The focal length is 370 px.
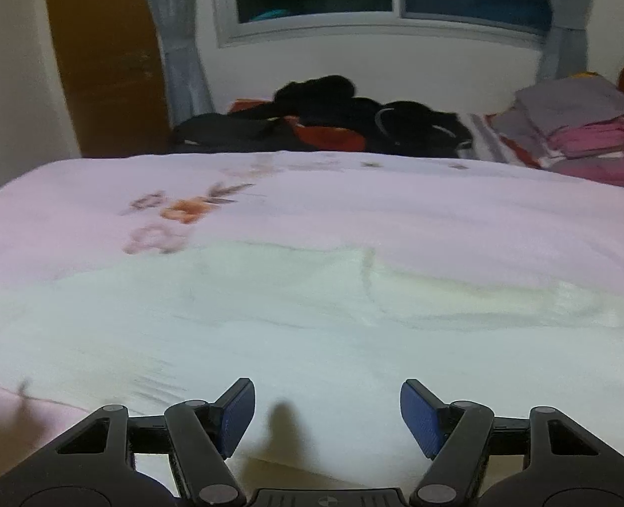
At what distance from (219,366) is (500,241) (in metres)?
0.236

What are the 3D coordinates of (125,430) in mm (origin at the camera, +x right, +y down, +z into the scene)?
(-44, 39, 71)

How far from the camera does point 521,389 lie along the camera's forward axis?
0.169 meters

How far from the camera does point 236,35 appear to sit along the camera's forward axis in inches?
66.01

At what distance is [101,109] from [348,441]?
8.139 feet

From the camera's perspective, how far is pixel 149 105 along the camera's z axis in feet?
6.271

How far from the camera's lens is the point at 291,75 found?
1730 millimetres

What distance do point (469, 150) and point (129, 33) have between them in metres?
1.885

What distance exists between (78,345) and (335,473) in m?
0.202

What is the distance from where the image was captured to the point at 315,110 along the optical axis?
1269 millimetres

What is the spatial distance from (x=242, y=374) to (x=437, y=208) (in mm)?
229

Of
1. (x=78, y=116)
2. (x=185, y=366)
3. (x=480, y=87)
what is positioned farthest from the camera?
(x=78, y=116)

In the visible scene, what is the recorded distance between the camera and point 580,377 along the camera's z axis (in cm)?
16.6

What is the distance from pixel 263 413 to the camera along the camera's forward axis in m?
0.178

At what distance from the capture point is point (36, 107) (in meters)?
1.821

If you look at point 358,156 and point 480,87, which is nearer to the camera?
point 358,156

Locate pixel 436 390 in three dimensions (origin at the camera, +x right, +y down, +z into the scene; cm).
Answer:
(6.5, 7.1, 17.7)

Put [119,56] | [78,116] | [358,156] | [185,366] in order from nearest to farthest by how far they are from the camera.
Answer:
[185,366], [358,156], [119,56], [78,116]

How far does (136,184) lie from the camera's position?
429 mm

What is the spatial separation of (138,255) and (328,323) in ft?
0.619

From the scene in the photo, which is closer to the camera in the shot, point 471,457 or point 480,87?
point 471,457

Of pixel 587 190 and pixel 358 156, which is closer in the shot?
pixel 587 190

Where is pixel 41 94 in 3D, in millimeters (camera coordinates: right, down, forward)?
(-1803, -1125, 1833)
